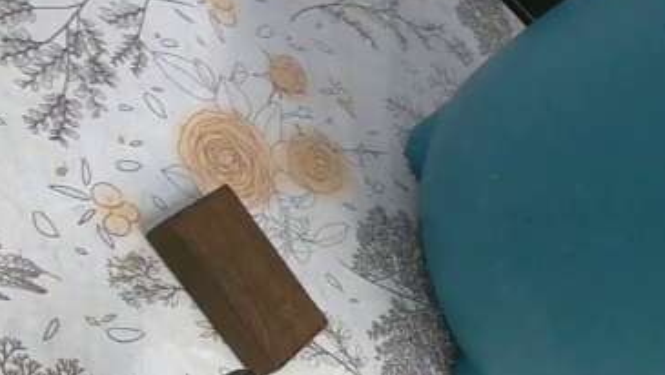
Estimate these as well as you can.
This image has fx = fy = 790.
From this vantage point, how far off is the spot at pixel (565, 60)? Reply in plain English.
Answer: The camera is 0.276 m from the spot at pixel (565, 60).
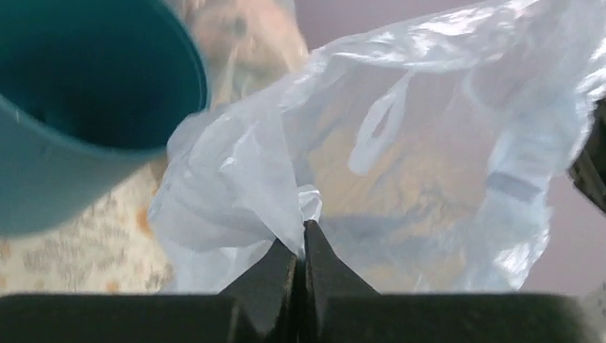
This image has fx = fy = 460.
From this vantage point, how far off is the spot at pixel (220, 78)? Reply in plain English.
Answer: The camera is 0.643 m from the spot at pixel (220, 78).
